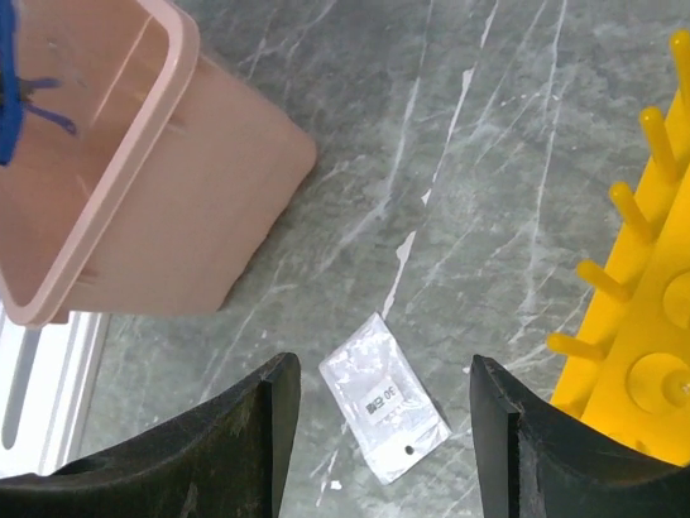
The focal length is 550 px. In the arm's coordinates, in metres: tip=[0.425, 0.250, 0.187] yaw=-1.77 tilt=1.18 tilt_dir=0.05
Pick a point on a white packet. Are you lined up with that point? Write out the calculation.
White packet: pixel (383, 399)
Spot straight below the gripper: (565, 400)
Offset right in the picture ~ -0.115 m
Offset up in the picture ~ 0.004 m
Picture right, in the arm's axes = (cos(yaw), sin(yaw)) = (cos(-1.77), sin(-1.77)) = (-0.198, -0.980)
Picture up, in the arm's axes = (-sin(yaw), cos(yaw)) = (0.980, -0.198)
Move = offset right * picture right + offset up * picture up = -0.115 * (-0.198, -0.980) + 0.004 * (0.980, -0.198) = (0.027, 0.112) m
Target = tip + move = (0.425, 0.250) + (0.027, 0.112) = (0.452, 0.362) m
Distance to move = sqrt(0.027**2 + 0.112**2) = 0.115 m
Lined up (within 0.02 m)? 0.115 >= 0.02, so no
